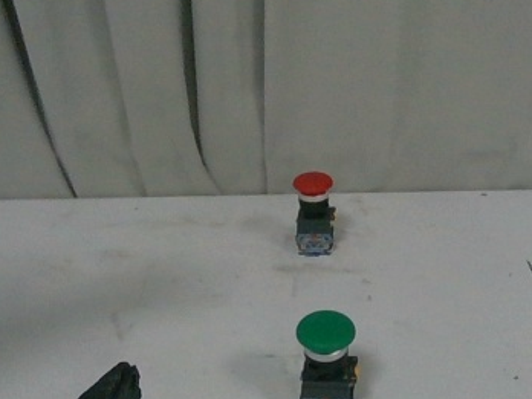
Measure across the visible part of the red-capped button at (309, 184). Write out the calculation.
Actual size ≈ 3.6 cm
Endpoints: (294, 184), (332, 184)
Size in pixels = 332 - 294 = 38 px
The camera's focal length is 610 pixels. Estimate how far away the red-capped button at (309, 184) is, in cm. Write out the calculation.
Distance = focal length * actual size / size in pixels = 610 * 3.6 / 38 = 57.8 cm
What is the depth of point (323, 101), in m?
0.624
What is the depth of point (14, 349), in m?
0.495
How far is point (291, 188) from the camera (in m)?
0.699
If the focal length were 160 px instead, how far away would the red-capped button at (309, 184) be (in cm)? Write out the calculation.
Distance = focal length * actual size / size in pixels = 160 * 3.6 / 38 = 15.2 cm
